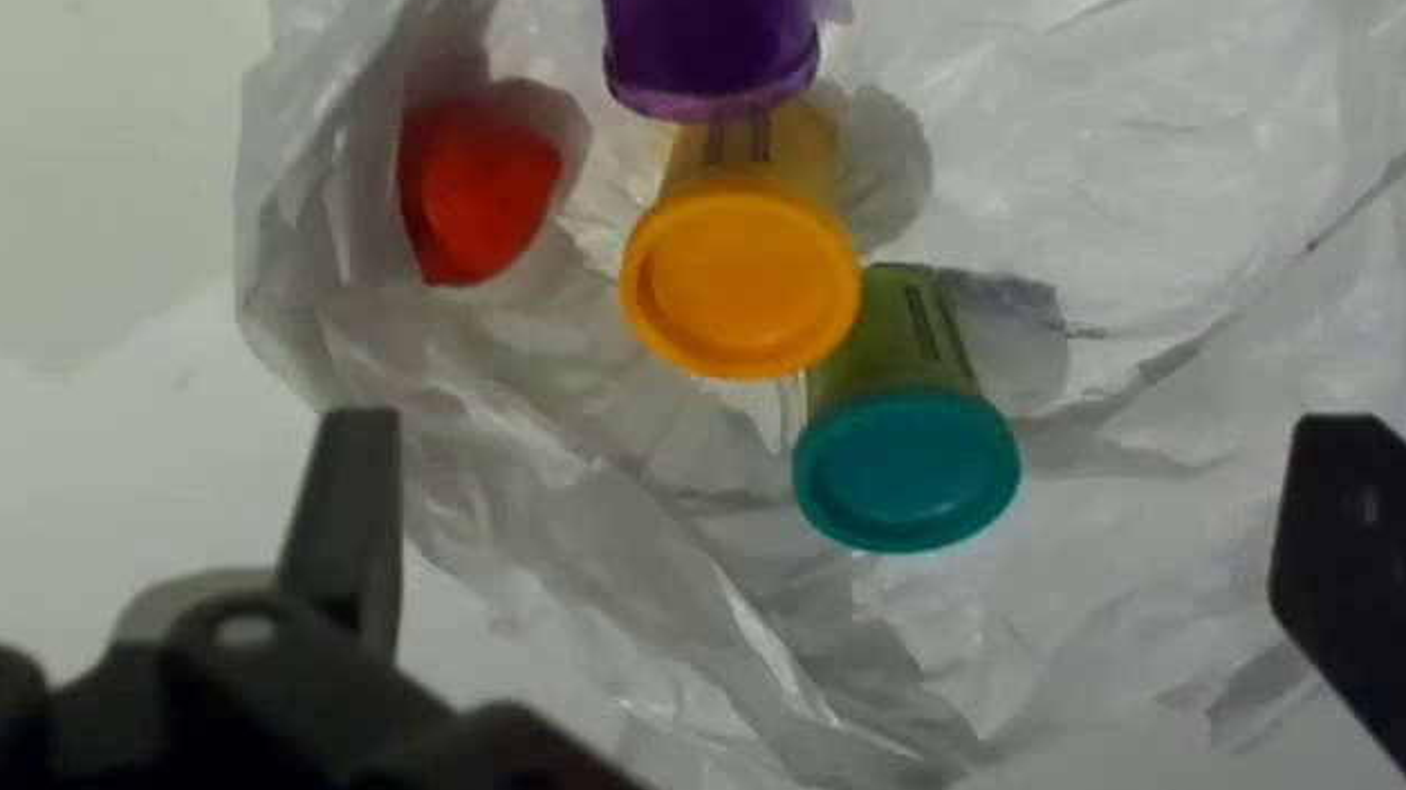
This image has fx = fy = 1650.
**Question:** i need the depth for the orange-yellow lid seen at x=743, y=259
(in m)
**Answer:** 0.347 metres

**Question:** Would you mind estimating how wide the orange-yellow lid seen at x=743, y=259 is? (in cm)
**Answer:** 5.0 centimetres

